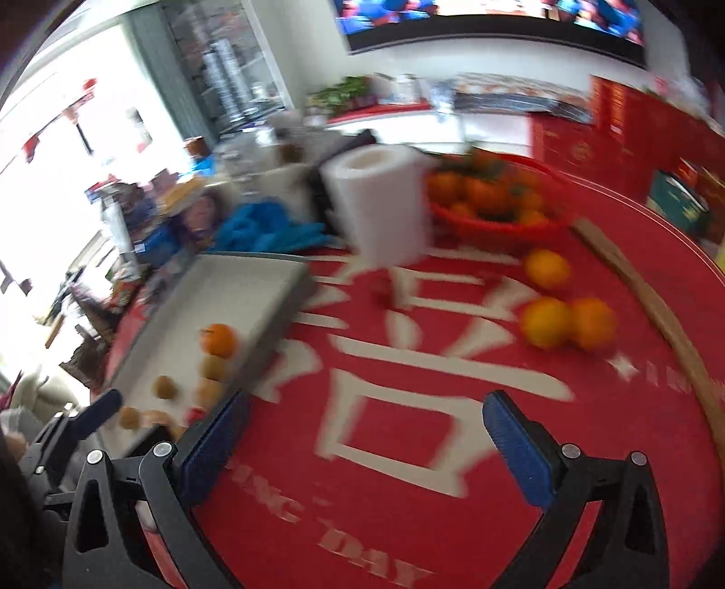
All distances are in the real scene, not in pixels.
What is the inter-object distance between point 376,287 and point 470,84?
145.7 centimetres

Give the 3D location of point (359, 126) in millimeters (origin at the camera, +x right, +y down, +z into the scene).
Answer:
(-38, -1135, 1471)

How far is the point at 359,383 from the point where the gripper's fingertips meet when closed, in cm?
7.1

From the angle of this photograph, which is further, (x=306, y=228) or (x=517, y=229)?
(x=306, y=228)

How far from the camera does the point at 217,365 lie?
0.215 m

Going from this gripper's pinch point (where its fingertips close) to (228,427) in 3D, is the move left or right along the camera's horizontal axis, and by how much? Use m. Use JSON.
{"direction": "left", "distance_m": 0.051}

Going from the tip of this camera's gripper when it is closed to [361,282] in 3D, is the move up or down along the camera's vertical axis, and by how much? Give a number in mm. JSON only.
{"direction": "up", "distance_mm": 62}

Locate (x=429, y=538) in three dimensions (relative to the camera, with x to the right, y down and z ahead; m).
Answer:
(0.037, 0.132, 0.118)

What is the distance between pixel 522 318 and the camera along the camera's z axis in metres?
0.193

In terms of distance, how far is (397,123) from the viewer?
4.484 ft

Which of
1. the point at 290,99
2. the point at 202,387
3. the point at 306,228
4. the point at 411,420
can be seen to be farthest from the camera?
the point at 290,99

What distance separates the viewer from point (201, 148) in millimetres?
1650

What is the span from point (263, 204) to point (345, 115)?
5.347ft

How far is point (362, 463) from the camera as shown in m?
0.160

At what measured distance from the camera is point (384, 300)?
0.233m

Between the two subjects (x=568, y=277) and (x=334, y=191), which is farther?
(x=334, y=191)

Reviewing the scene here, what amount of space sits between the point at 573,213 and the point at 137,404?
0.496 meters

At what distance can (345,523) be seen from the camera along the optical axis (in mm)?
135

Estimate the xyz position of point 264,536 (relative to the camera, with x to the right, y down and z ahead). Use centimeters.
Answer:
(-6.9, 15.6, 13.6)

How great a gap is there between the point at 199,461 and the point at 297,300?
0.194m

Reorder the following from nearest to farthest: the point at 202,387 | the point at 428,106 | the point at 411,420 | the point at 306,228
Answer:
the point at 411,420 → the point at 202,387 → the point at 306,228 → the point at 428,106

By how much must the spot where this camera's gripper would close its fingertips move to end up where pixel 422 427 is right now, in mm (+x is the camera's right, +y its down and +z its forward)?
(36, 39, 36)

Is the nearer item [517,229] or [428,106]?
[517,229]

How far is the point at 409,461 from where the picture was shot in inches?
6.03

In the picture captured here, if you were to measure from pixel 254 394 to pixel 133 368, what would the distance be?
0.213 meters

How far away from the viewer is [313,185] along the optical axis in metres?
0.275

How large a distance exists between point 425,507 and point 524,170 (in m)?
0.326
